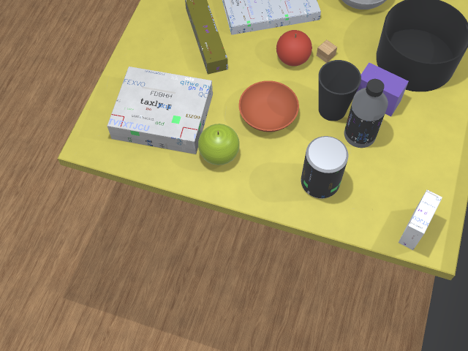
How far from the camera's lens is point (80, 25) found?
2560mm

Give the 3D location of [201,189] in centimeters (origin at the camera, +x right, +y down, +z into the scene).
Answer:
(-6.1, 2.7, 118.1)

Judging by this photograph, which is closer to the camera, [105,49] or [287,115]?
[287,115]

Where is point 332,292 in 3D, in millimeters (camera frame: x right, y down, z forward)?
(319, 378, 2028)

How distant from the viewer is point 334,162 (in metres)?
1.08

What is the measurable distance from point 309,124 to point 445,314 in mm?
837

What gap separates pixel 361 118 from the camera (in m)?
1.14

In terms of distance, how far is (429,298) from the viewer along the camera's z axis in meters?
2.02

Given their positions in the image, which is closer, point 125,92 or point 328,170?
point 328,170

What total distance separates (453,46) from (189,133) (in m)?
0.59

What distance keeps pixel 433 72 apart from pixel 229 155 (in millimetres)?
434

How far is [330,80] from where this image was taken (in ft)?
4.02

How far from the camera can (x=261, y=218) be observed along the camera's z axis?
1.16 metres

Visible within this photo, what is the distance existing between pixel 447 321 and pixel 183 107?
99.9 centimetres

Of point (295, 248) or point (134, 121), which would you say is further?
point (295, 248)

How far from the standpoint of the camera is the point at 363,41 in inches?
52.91

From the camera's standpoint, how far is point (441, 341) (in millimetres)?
1721
